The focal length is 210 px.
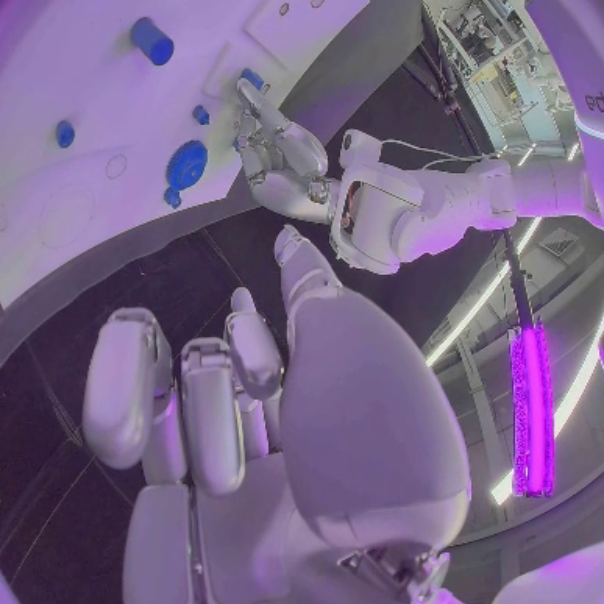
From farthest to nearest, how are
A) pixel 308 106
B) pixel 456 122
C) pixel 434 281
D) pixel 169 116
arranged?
pixel 434 281
pixel 456 122
pixel 308 106
pixel 169 116

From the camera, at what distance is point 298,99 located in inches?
12.87

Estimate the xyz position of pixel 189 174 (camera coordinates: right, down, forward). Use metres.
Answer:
(-0.144, -0.135, 0.234)

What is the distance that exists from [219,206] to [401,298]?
3.296 feet

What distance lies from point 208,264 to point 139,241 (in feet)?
1.97

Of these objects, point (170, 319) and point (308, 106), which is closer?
point (308, 106)

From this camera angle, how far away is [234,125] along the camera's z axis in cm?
24.0

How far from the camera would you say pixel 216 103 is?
0.660ft

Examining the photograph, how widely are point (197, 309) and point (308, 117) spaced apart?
2.184ft

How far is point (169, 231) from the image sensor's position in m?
0.32

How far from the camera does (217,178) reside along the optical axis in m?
0.34

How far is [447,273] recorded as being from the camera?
1.08 metres

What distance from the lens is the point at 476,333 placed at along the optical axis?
101.14 inches

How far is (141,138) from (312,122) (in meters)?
0.42

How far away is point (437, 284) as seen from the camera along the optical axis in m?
1.09

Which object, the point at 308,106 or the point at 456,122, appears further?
the point at 456,122

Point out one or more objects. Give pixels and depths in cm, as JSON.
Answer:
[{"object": "round blue knob", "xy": [186, 164], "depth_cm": 22.1}]

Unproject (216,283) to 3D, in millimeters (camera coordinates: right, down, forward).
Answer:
(-369, -69, 866)
